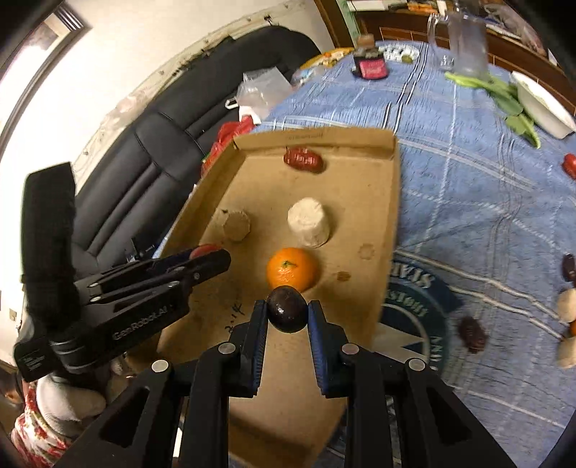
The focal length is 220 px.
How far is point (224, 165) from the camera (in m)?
0.26
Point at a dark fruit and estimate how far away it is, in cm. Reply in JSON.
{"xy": [287, 314], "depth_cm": 11.0}
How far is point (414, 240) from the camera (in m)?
0.16
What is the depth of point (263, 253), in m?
0.20
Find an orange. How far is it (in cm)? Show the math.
Position in the image: (292, 269)
Edge pixels: (266, 266), (319, 272)
Span in pixels = √((319 - 266)² + (272 - 266)²) = 53 px
Actual span ≈ 4.1 cm
Distance from the camera = focal length × actual span / span in pixels = 220 × 4.1 / 53 = 17.0 cm
